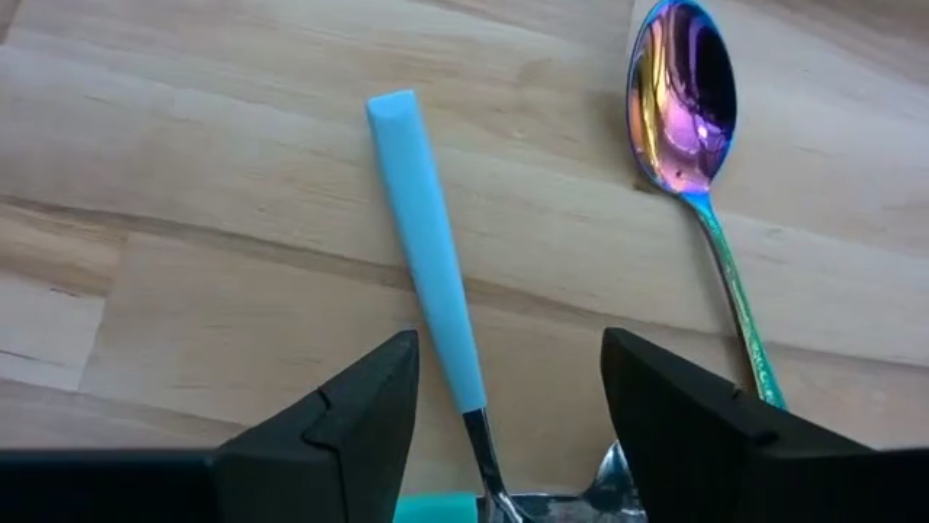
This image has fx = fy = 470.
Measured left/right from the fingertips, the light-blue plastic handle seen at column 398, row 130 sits three centimetres to the left.
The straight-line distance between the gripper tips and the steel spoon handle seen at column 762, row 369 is eight centimetres.
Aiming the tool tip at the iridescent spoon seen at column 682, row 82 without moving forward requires five centimetres to the right and six centimetres up.
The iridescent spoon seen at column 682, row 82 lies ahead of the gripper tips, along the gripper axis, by four centimetres.
